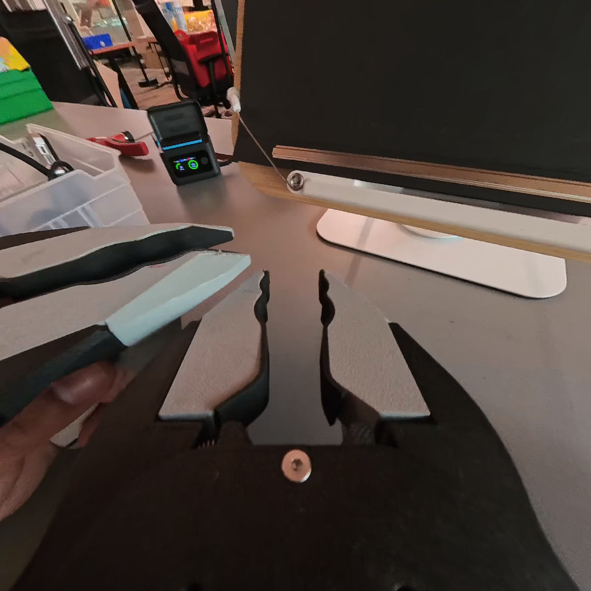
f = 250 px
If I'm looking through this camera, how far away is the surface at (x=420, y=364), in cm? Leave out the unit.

7.7

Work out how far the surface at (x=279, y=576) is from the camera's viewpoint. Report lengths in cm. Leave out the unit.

3.7

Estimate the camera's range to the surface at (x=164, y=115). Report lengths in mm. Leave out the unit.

361

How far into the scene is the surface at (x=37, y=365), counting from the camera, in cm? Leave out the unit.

7.2

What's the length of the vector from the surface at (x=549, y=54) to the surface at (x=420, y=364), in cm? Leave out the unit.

15.2

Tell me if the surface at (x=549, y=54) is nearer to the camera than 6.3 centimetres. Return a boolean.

False

